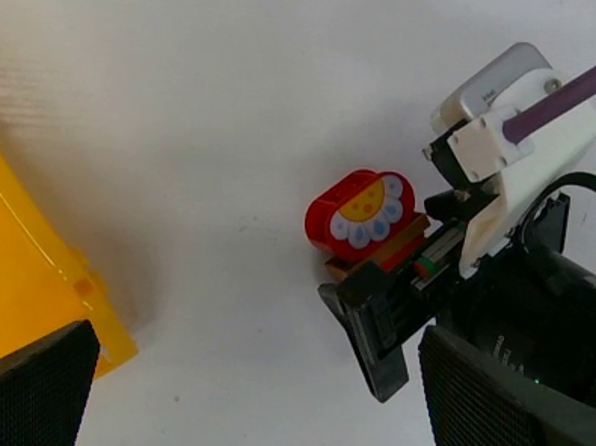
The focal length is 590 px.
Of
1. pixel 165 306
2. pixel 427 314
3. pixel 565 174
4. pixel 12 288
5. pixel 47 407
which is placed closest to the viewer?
pixel 47 407

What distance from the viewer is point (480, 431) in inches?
4.14

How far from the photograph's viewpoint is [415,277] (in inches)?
9.81

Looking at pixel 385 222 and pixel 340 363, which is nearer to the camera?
pixel 385 222

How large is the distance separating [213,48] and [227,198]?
0.275 ft

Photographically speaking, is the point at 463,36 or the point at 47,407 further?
the point at 463,36

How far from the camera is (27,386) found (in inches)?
4.24

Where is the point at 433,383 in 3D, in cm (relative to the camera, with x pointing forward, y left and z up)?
(13.6, -3.1, -3.7)

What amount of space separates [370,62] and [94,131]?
0.171 metres

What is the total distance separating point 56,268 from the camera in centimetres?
24.4

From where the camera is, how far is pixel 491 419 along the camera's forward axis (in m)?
0.100

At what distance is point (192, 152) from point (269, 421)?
17.8 cm

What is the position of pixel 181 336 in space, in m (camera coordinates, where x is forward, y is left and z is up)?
(0.347, 0.070, -0.068)

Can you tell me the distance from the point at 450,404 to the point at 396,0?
30.8 centimetres

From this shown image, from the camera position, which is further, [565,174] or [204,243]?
[204,243]

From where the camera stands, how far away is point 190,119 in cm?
33.4

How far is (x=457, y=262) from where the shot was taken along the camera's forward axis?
24.7cm

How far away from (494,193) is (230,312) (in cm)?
19.4

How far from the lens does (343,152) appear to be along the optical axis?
37.3cm

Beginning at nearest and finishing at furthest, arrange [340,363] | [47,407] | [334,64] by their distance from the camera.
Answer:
[47,407]
[334,64]
[340,363]

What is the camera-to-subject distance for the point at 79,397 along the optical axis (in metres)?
0.135

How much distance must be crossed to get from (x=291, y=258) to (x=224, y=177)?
0.067m

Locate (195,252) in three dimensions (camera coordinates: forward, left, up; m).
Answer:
(0.345, 0.060, -0.017)
